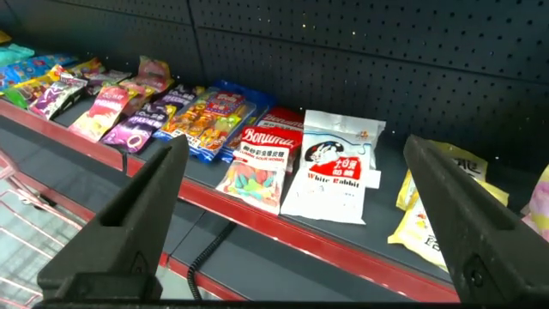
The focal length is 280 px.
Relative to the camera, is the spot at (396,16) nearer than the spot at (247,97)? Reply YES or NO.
YES
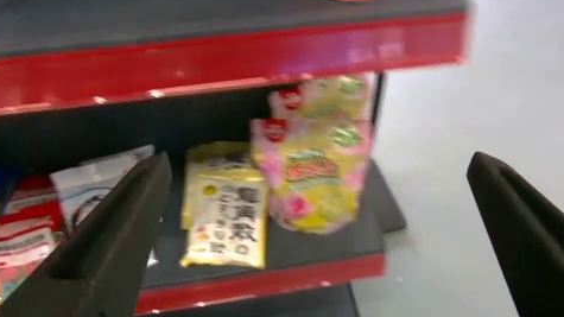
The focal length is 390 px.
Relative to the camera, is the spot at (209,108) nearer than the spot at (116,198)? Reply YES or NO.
NO
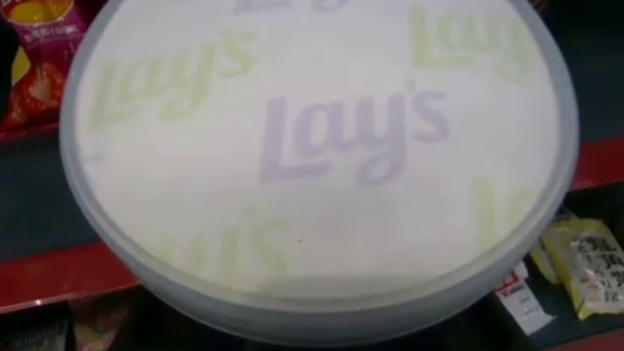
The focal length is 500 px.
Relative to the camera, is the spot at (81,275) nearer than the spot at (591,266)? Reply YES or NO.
YES
